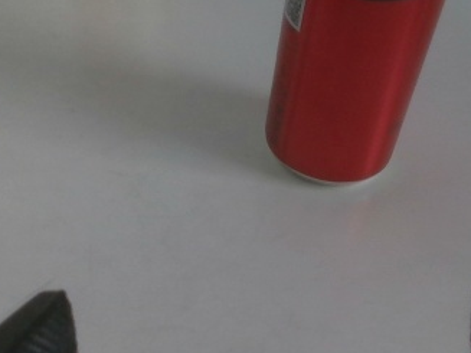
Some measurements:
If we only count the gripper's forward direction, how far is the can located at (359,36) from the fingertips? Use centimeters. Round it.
Around 13cm.
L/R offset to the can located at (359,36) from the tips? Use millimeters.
32mm right.
